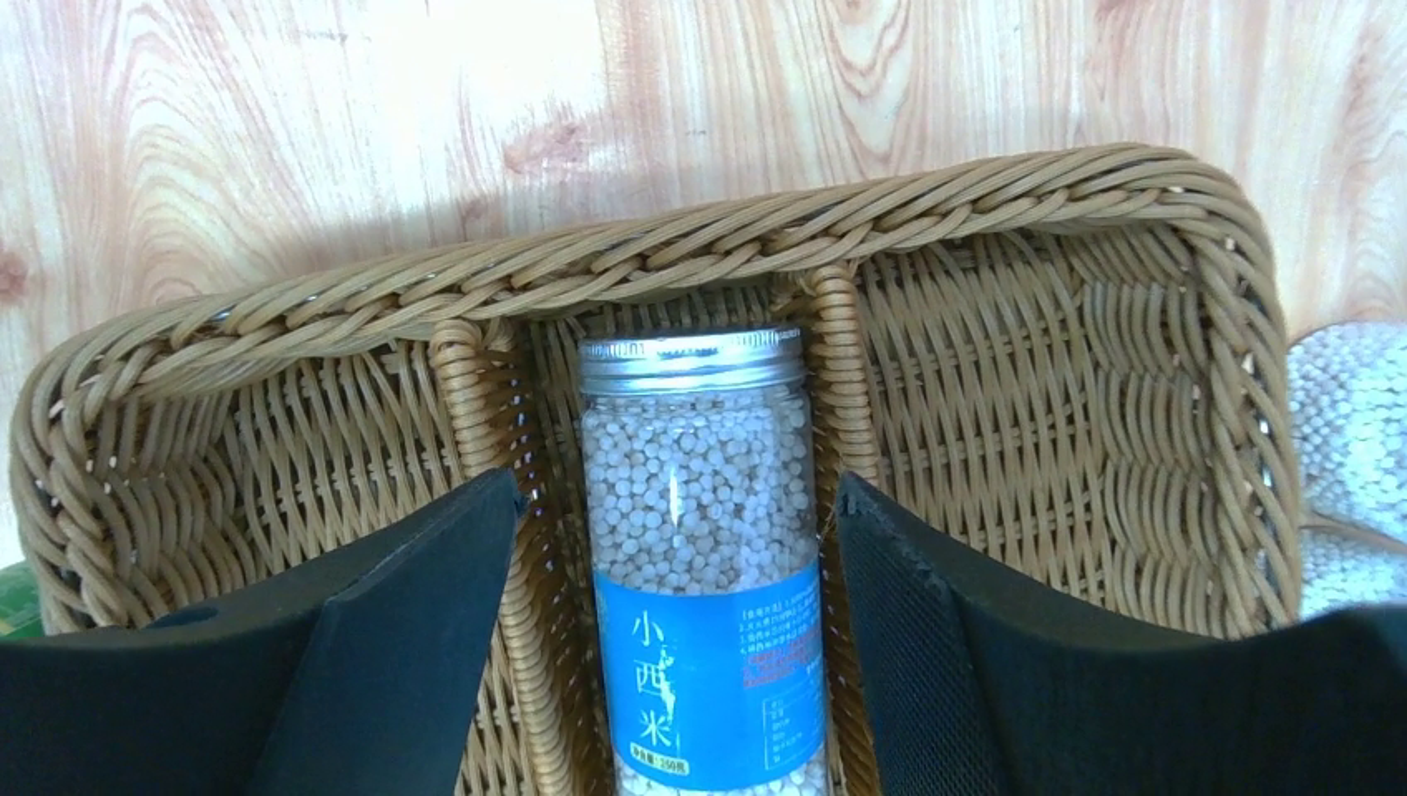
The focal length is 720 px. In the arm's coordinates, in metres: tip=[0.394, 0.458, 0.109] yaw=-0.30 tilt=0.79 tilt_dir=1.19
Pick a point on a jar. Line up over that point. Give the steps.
Jar: at (696, 418)
Where the gripper would land: (666, 473)
Offset right in the image ≈ 0.007 m
Offset up in the image ≈ 0.013 m
Image right, in the arm's axes = (cos(yaw), sin(yaw)) = (cos(-0.30), sin(-0.30)) = (0.955, -0.296)
Image up, in the arm's axes = (-sin(yaw), cos(yaw)) = (0.296, 0.955)
Move = offset right * image right + offset up * image up = 0.007 * (0.955, -0.296) + 0.013 * (0.296, 0.955) = (0.011, 0.010) m
Target = tip + move = (0.394, 0.458) + (0.011, 0.010) = (0.405, 0.468) m
Length of the move = sqrt(0.011^2 + 0.010^2) = 0.015 m
Lined up already (within 0.02 m)? 0.015 < 0.02, so yes
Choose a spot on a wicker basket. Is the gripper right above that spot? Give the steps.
Wicker basket: at (1027, 294)
Where the gripper would land: (666, 473)
Offset right in the image ≈ 0.112 m
Offset up in the image ≈ 0.044 m
Image right, in the arm's axes = (cos(yaw), sin(yaw)) = (cos(-0.30), sin(-0.30)) = (0.955, -0.296)
Image up, in the arm's axes = (-sin(yaw), cos(yaw)) = (0.296, 0.955)
Move = offset right * image right + offset up * image up = 0.112 * (0.955, -0.296) + 0.044 * (0.296, 0.955) = (0.120, 0.009) m
Target = tip + move = (0.394, 0.458) + (0.120, 0.009) = (0.514, 0.467) m
Length of the move = sqrt(0.120^2 + 0.009^2) = 0.120 m
Lined up (within 0.02 m)? 0.120 >= 0.02, so no
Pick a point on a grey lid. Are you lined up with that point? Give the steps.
Grey lid: at (735, 357)
Where the gripper would land: (666, 473)
Offset right in the image ≈ 0.015 m
Offset up in the image ≈ 0.027 m
Image right, in the arm's axes = (cos(yaw), sin(yaw)) = (cos(-0.30), sin(-0.30)) = (0.955, -0.296)
Image up, in the arm's axes = (-sin(yaw), cos(yaw)) = (0.296, 0.955)
Move = offset right * image right + offset up * image up = 0.015 * (0.955, -0.296) + 0.027 * (0.296, 0.955) = (0.022, 0.021) m
Target = tip + move = (0.394, 0.458) + (0.022, 0.021) = (0.416, 0.479) m
Length of the move = sqrt(0.022^2 + 0.021^2) = 0.030 m
Lined up (within 0.02 m)? 0.030 >= 0.02, so no
